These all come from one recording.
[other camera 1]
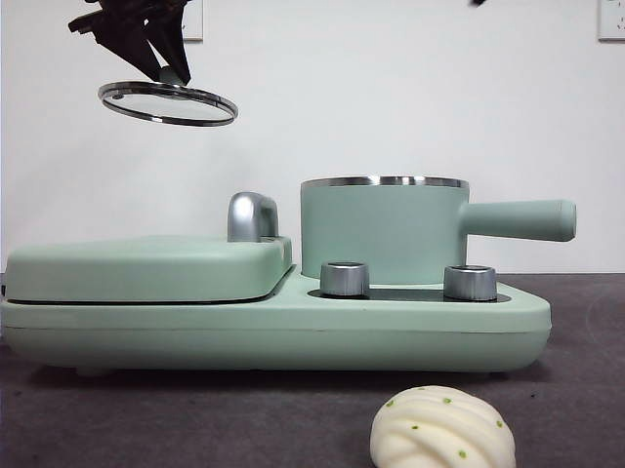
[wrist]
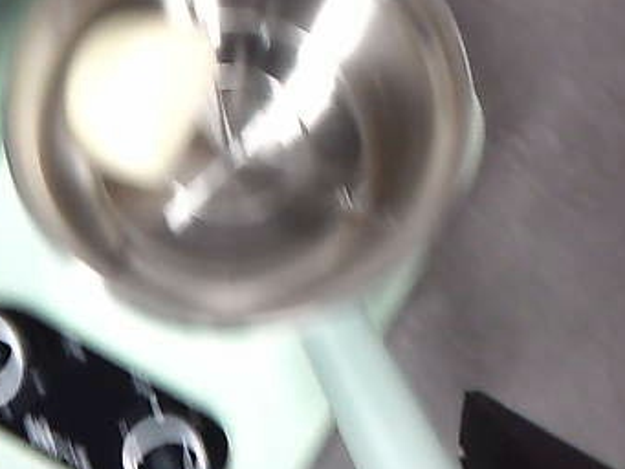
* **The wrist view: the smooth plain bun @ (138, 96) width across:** 49 mm
